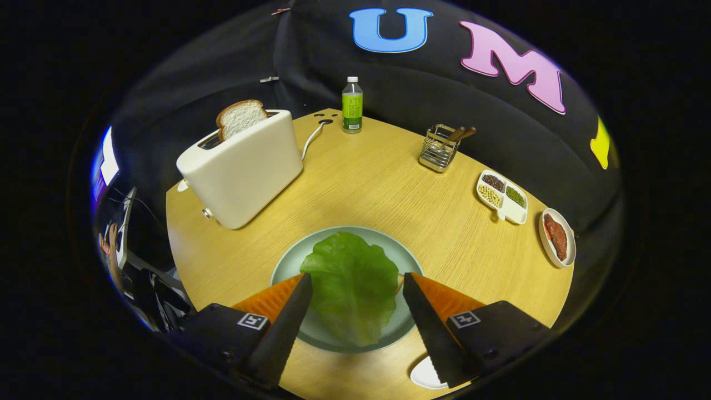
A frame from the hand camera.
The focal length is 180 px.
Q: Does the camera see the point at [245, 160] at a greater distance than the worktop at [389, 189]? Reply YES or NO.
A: NO.
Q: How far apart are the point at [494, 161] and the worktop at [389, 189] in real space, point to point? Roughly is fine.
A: 412 mm.
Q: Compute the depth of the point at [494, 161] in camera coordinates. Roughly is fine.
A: 464 mm.
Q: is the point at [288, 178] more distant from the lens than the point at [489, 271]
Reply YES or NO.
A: YES.
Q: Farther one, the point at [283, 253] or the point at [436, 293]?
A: The point at [283, 253].
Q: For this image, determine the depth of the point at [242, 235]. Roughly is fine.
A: 280 mm.
